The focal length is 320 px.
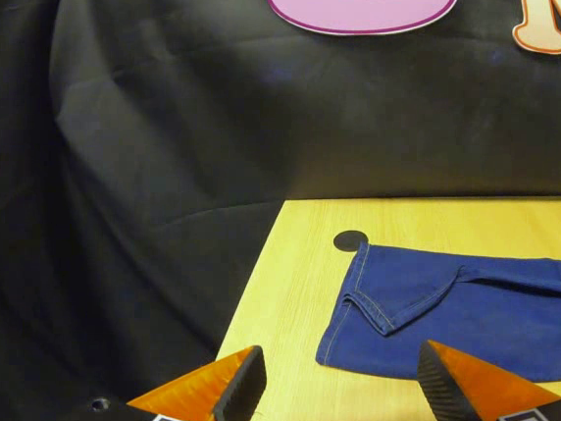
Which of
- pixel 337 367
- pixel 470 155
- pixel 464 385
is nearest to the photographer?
pixel 464 385

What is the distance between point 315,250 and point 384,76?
13.09 inches

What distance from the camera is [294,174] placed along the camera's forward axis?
0.558 meters

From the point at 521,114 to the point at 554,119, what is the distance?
7.6 cm

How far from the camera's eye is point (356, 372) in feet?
1.064

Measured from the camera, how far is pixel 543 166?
43.5 centimetres

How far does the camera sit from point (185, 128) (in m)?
0.508

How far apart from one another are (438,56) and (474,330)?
0.452m

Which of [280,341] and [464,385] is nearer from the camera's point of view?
[464,385]

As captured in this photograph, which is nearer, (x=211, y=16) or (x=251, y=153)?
(x=211, y=16)

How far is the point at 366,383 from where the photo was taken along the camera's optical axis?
0.308m

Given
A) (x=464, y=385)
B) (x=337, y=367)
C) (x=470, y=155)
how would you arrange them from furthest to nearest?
1. (x=470, y=155)
2. (x=337, y=367)
3. (x=464, y=385)

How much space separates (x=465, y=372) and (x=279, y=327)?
1.081ft

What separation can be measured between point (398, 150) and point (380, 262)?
0.215 m

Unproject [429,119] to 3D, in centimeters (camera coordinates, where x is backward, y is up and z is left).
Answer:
(-44.2, 17.0, -23.1)

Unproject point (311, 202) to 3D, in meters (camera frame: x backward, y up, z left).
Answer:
(-0.613, 0.018, -0.060)

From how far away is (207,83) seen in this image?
46.2cm

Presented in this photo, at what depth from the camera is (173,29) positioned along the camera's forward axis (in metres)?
0.401

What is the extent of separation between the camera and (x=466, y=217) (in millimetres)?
493

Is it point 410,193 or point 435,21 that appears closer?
point 435,21

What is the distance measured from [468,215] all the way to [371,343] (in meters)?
0.328

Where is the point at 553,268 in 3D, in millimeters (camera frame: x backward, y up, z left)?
(-352, -104, -430)

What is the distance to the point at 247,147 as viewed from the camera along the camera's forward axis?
1.746 feet
